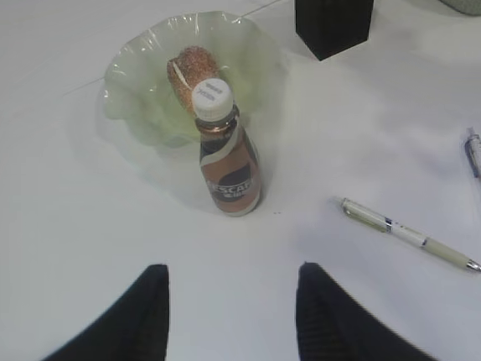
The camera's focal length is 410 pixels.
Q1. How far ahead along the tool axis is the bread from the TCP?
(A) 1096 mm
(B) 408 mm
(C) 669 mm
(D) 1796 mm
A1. B

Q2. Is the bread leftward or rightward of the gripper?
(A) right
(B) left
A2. B

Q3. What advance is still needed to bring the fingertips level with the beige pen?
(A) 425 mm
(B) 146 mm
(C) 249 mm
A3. C

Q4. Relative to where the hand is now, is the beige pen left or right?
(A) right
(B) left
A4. A

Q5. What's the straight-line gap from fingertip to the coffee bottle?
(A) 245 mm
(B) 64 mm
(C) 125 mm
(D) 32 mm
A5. A

